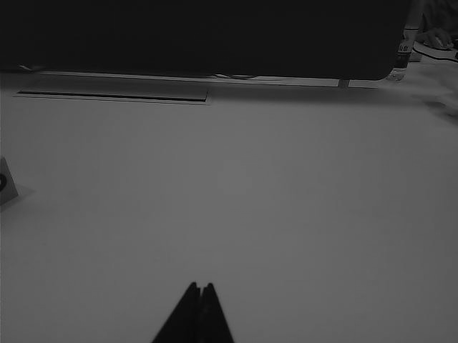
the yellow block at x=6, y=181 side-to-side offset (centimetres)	23.8 left
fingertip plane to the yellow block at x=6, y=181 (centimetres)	22.4
